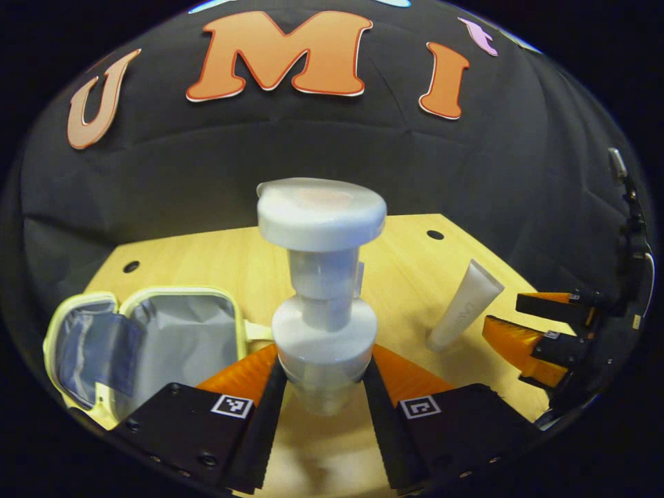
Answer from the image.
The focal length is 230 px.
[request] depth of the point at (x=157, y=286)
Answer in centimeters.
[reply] Around 38cm
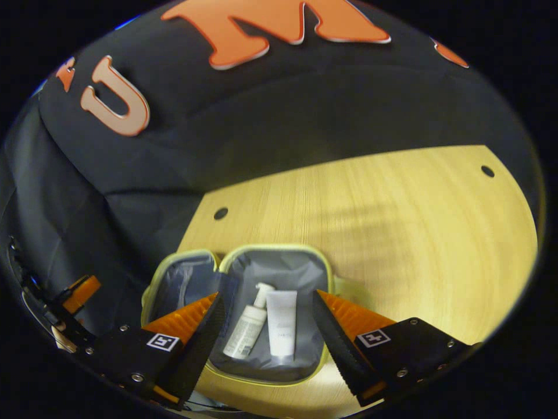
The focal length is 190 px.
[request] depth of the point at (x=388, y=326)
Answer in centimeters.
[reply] Around 7cm
